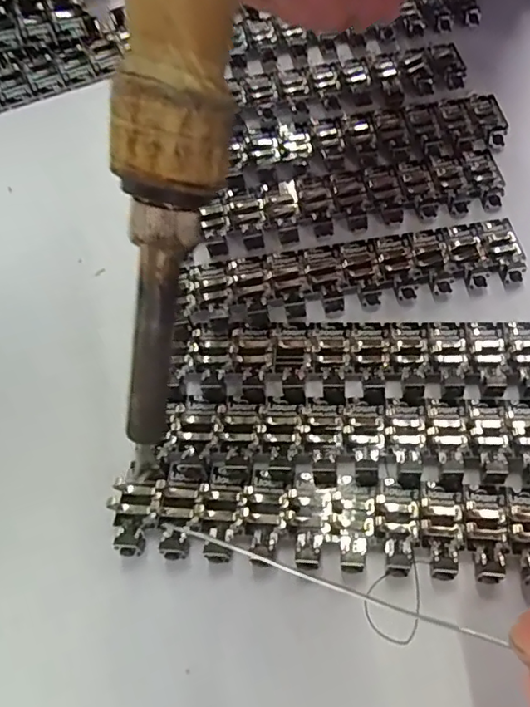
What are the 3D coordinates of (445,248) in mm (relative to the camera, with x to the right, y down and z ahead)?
(58, -32, 171)

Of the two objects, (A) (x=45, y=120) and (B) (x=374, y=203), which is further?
(A) (x=45, y=120)

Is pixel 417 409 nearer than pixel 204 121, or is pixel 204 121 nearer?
pixel 204 121

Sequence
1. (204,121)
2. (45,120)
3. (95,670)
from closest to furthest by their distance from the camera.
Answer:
1. (204,121)
2. (95,670)
3. (45,120)

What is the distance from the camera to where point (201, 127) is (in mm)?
101

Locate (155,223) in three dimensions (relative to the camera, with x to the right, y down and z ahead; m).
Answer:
(-0.018, -0.024, 0.110)

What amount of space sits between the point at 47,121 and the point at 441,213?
14.2 cm

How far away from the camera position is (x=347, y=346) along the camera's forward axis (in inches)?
6.44

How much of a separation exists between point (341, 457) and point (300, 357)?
31 millimetres

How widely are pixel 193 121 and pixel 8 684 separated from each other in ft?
0.434

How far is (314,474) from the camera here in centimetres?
15.0

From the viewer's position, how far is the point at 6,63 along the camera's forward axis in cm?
22.1

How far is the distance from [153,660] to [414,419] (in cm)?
8.8

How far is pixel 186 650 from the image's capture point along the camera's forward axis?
0.142 metres

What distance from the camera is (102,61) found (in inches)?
8.65

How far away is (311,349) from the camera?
165mm

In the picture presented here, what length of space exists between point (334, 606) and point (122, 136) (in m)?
0.113

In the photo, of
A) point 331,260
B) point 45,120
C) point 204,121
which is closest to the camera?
point 204,121

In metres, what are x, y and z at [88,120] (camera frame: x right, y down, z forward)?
(-0.059, -0.082, 0.218)

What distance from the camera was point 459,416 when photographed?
0.149 meters

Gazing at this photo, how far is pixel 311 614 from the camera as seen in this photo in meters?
0.139

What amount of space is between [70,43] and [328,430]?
0.552 ft

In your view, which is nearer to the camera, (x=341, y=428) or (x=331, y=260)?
(x=341, y=428)
